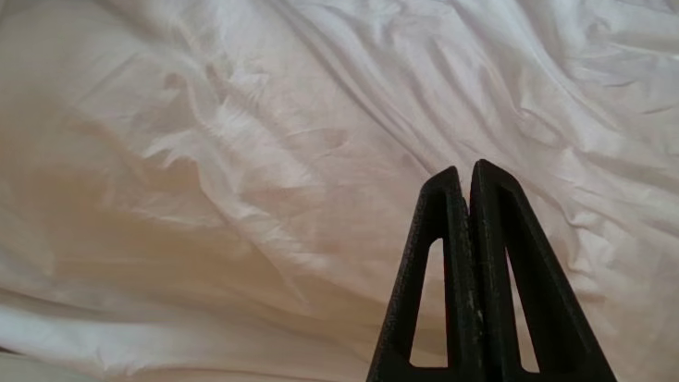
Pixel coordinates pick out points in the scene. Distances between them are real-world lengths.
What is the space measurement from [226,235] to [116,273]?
10.9 centimetres

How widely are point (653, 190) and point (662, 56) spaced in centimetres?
11.5

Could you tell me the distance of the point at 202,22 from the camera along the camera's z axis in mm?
451

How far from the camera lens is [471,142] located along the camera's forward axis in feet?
1.303

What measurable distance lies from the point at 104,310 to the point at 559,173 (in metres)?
0.459

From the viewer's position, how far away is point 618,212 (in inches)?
14.47

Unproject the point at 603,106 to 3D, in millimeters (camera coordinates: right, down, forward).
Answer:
(179, -57, 398)

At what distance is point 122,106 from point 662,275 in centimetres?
37.6

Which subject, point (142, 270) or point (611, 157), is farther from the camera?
point (142, 270)

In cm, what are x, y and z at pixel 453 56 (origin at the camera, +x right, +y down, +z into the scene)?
(8.3, -9.7, 43.9)

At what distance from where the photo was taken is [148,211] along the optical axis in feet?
1.495

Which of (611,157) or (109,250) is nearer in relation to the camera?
(611,157)

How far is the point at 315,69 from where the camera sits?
413mm

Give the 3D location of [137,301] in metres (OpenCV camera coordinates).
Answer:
(-0.191, 0.107, 0.602)

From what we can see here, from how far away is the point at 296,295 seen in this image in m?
0.438

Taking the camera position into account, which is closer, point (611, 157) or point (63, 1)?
point (611, 157)

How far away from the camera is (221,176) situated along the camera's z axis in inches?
16.82

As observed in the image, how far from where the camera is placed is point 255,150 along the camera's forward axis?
41.6 cm

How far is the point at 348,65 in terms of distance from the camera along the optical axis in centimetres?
43.2

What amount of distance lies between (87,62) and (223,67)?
101mm

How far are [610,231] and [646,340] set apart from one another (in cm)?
7.2
